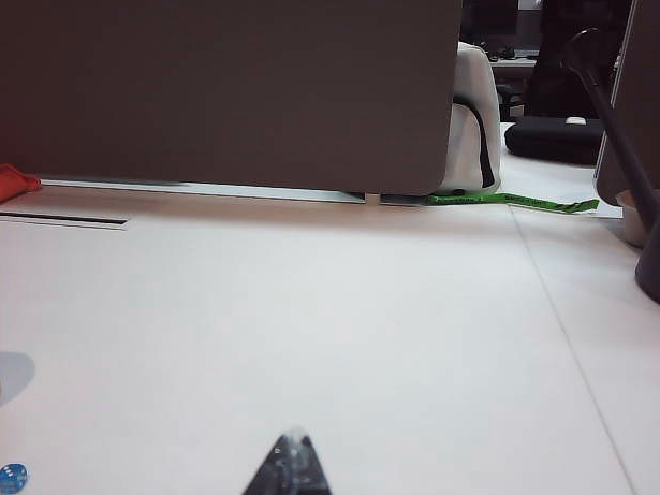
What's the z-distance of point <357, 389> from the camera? around 36.1cm
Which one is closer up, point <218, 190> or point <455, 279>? point <455, 279>
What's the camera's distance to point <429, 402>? around 34.8cm
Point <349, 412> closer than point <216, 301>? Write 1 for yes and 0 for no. 1
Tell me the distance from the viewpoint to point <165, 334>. around 42.7cm
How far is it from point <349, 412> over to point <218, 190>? around 52.9cm
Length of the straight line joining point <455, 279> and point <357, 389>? around 20.3cm
